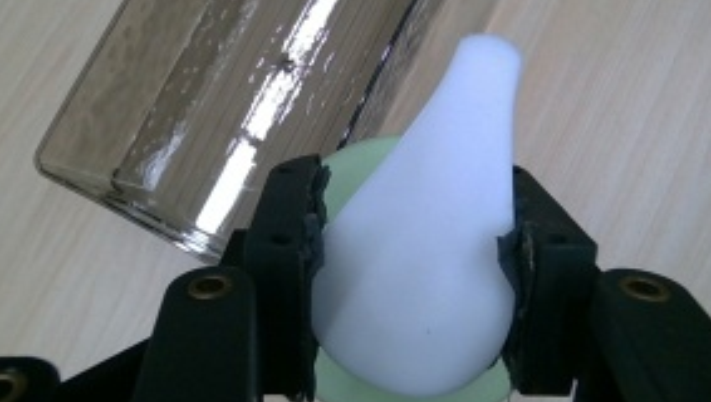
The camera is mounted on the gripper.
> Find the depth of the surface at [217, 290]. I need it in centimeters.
7.5cm
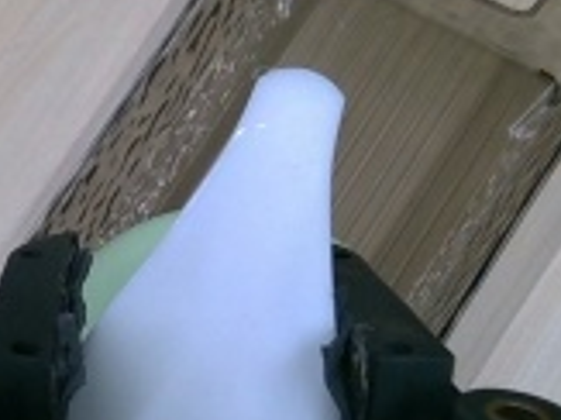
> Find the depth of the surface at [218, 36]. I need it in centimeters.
37.0cm
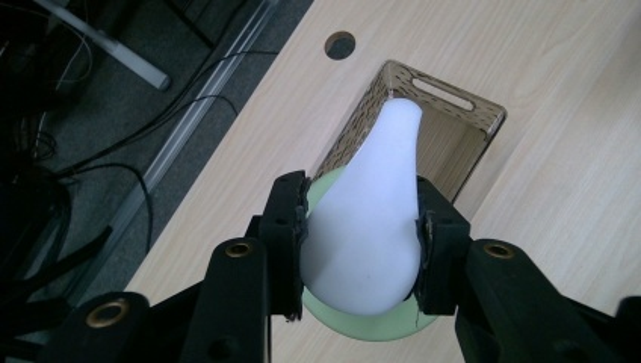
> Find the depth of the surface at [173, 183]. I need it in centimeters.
129.3cm
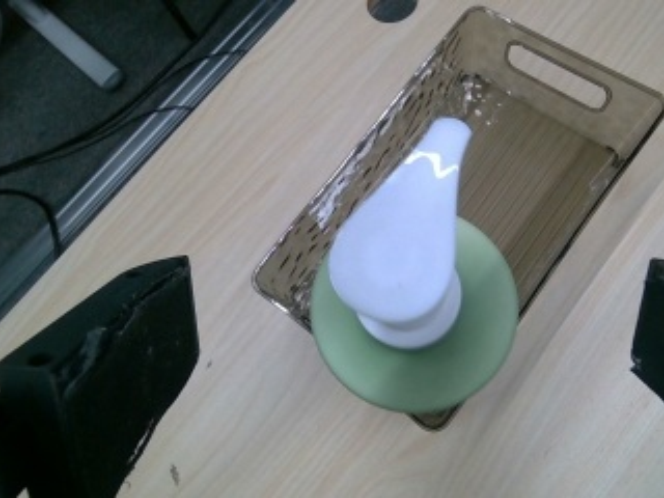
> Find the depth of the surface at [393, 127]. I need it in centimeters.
33.6cm
